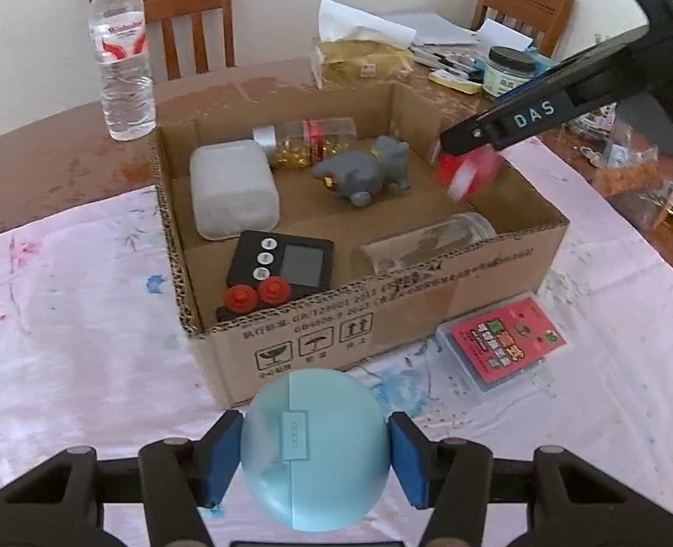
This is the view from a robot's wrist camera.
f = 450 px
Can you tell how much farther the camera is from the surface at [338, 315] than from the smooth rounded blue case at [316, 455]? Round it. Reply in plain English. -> Subtracting the depth of the smooth rounded blue case at [316, 455] from that of the surface at [338, 315] gives 10 centimeters.
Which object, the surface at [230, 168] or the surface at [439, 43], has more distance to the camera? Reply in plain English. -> In this photo, of the surface at [230, 168] and the surface at [439, 43], the more distant one is the surface at [439, 43].
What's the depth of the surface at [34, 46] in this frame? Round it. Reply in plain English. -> From the viewpoint of this photo, the surface at [34, 46] is 88 centimeters away.
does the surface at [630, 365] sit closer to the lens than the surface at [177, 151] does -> Yes
